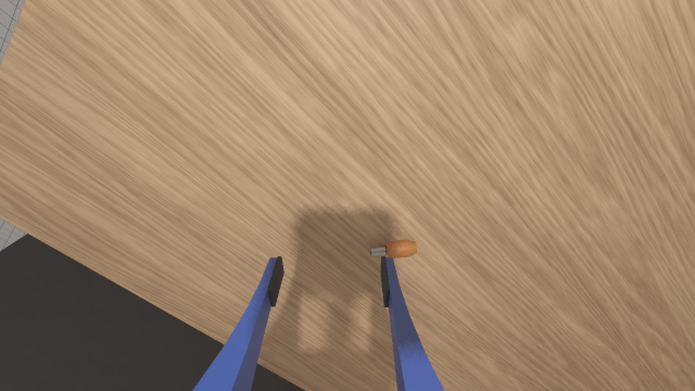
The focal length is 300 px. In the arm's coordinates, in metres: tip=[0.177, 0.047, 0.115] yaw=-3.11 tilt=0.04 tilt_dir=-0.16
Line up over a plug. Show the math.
Plug: at (395, 249)
Spot straight below the gripper: (344, 172)
Error right in the picture: about 0.041 m
Error up in the picture: about -0.061 m
Picture right, in the arm's axes = (cos(yaw), sin(yaw)) = (cos(-3.11), sin(-3.11)) = (-1.000, -0.032)
Picture up, in the arm's axes = (-sin(yaw), cos(yaw)) = (0.032, -1.000)
Move = error right * picture right + error up * picture up = 0.041 * (-1.000, -0.032) + (-0.061) * (0.032, -1.000) = (-0.043, 0.060) m
New position = tip + move = (0.177, 0.047) + (-0.043, 0.060) = (0.134, 0.107) m
Distance to move = sqrt((-0.043)^2 + 0.060^2) = 0.074 m
Lined up already (within 0.02 m)? 0.074 >= 0.02, so no
